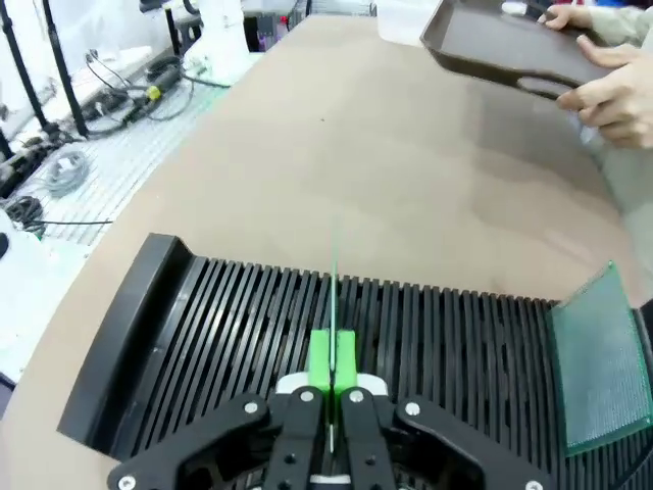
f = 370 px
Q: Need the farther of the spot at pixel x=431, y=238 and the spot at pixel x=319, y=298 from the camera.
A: the spot at pixel x=431, y=238
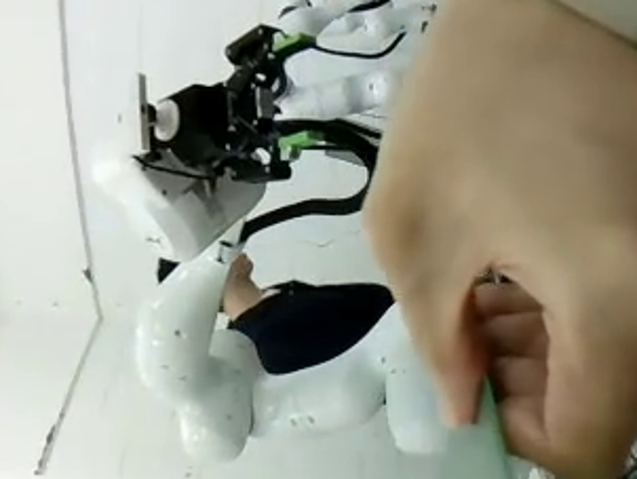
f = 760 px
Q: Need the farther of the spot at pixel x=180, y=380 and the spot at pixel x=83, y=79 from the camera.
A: the spot at pixel x=83, y=79
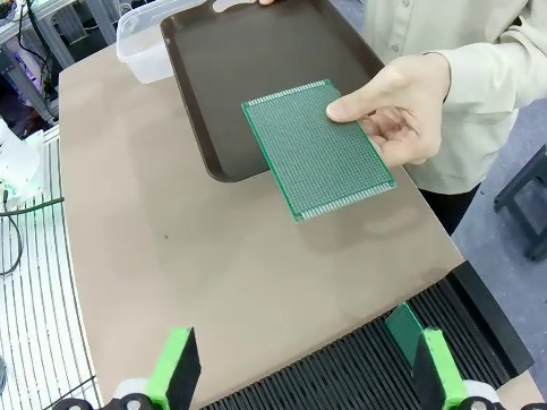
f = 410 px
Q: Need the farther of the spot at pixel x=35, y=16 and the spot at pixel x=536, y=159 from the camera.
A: the spot at pixel x=35, y=16
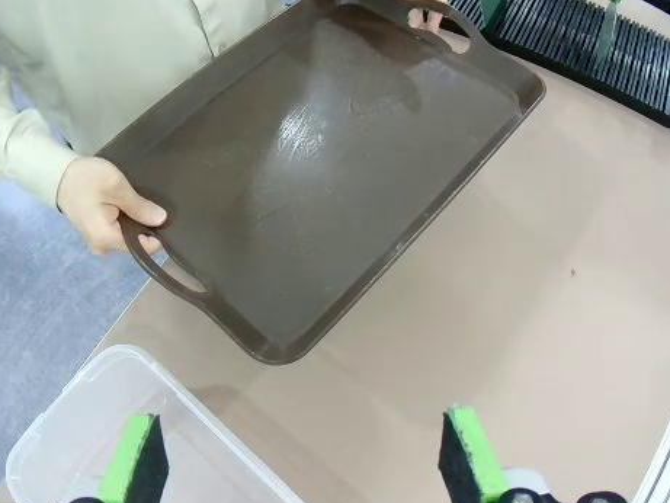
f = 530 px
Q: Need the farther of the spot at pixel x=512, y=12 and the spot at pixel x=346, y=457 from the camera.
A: the spot at pixel x=512, y=12
